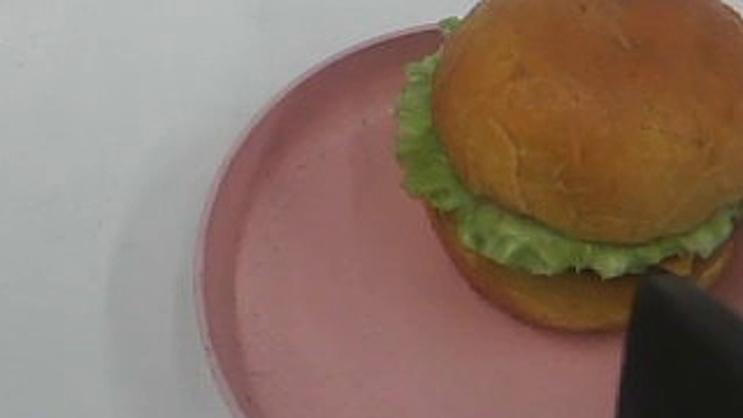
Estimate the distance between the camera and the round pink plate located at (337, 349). Approx. 0.386 metres.
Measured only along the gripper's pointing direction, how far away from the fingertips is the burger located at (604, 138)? Approx. 0.199 metres.
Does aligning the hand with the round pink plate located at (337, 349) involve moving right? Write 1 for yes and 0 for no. 1
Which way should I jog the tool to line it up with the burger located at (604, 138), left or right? Right.
